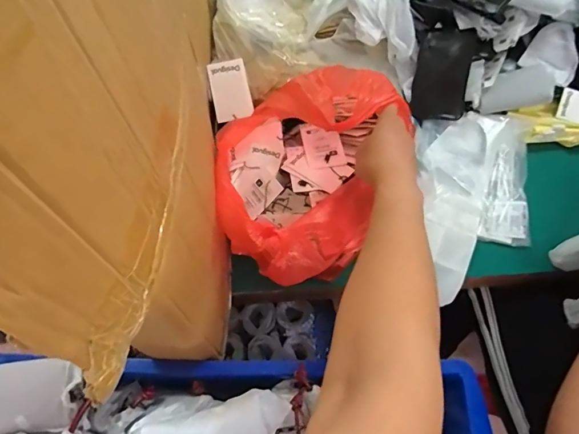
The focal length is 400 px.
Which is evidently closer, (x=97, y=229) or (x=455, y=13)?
(x=97, y=229)

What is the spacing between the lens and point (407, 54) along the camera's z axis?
682 millimetres

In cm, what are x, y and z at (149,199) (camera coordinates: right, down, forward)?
(-10.0, -1.3, 29.0)

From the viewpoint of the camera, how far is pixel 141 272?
277mm

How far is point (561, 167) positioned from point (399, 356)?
638mm

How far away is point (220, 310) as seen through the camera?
0.497 m

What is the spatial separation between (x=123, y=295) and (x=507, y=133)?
690 mm

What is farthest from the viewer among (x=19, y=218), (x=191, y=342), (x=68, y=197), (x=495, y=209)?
(x=495, y=209)

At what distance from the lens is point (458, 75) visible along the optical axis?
69.8 centimetres

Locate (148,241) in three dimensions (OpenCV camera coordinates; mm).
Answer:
(-100, 17, 286)

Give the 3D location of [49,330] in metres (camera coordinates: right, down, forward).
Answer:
(-0.119, 0.056, 0.200)

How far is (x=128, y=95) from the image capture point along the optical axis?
0.265m

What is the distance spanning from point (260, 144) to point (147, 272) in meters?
0.352

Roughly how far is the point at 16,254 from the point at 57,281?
2.9 centimetres

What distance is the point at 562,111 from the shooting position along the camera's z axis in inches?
28.28

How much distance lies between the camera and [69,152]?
0.198 m

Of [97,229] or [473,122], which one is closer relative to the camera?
[97,229]

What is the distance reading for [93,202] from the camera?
218 millimetres

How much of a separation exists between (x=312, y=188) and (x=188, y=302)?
0.819ft

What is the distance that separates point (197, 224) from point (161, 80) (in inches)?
5.66

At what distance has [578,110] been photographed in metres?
0.709

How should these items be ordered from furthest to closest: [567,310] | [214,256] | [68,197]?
[567,310] → [214,256] → [68,197]

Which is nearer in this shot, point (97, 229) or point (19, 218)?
point (19, 218)
